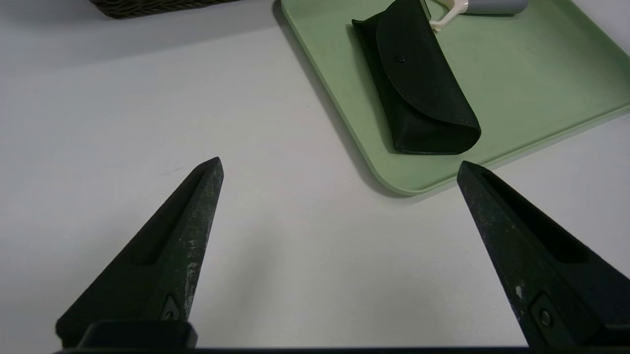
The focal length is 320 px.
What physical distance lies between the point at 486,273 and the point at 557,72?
0.894ft

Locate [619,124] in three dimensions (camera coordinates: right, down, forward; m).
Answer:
(0.336, -0.060, 0.346)

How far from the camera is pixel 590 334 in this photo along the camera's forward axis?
0.063 metres

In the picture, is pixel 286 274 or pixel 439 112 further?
pixel 439 112

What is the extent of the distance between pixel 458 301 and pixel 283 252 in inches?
5.38

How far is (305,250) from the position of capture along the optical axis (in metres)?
0.236

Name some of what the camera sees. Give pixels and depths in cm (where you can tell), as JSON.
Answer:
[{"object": "pouch", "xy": [418, 83], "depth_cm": 27.6}, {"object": "tray", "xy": [541, 83], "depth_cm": 35.2}, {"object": "peeler", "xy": [453, 10]}]

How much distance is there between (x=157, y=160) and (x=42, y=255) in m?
0.096

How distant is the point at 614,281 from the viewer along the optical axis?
6.9cm

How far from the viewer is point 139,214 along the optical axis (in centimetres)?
22.9

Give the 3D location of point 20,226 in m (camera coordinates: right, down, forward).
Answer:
(-0.200, 0.032, 0.213)

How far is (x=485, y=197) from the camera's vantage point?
10.3cm

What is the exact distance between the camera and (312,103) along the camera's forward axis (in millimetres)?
295

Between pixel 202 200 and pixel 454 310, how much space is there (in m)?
0.212

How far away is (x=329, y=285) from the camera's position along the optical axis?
228 mm

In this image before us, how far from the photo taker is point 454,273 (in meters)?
0.246

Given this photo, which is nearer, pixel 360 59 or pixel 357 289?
pixel 357 289

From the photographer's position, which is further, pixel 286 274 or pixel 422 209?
pixel 422 209
